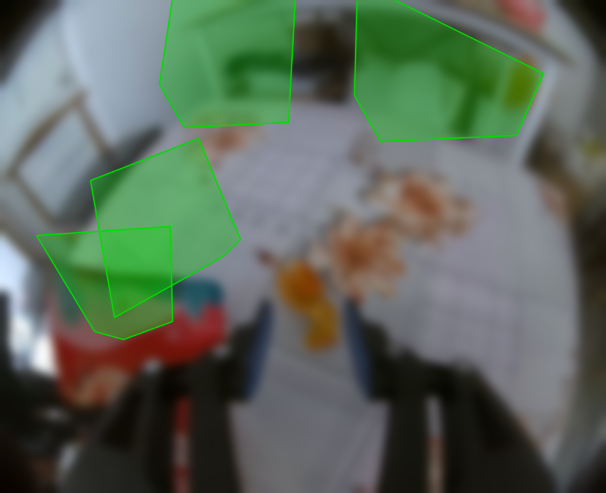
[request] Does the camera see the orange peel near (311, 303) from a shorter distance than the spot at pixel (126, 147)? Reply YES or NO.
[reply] YES
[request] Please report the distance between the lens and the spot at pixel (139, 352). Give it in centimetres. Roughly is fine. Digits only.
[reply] 12
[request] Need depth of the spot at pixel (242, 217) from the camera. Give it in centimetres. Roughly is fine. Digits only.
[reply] 19
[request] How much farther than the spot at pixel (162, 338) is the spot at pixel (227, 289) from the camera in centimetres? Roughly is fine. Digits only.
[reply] 3
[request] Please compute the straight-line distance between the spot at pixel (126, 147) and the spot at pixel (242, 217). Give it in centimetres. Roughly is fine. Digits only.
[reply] 64
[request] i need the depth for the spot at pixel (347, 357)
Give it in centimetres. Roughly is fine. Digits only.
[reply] 12
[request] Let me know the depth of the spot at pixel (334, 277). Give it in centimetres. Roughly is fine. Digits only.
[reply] 15
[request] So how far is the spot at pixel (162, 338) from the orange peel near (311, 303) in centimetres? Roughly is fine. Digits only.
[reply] 10
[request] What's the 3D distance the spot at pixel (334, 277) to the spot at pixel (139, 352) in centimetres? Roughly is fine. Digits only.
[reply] 14
